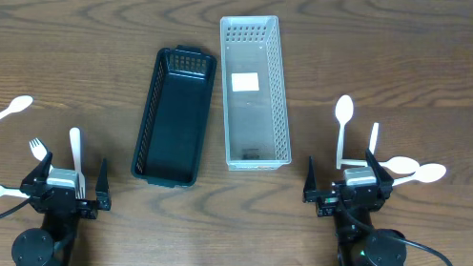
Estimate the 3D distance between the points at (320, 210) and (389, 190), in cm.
11.4
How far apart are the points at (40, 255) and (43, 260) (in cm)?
0.9
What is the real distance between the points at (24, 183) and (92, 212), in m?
0.118
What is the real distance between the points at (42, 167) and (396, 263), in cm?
54.7
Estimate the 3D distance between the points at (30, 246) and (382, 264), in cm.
47.5
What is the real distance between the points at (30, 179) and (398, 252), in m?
0.552
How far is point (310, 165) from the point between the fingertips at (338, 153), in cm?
5.7
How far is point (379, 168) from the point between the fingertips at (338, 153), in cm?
7.2
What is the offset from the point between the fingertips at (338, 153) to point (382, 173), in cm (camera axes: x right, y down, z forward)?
5.2, 2.8, -5.6
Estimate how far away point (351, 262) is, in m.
0.663
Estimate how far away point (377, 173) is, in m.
0.708
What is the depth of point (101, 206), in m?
0.728
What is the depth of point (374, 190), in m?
0.744
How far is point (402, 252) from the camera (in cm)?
59.0
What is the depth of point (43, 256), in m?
0.583
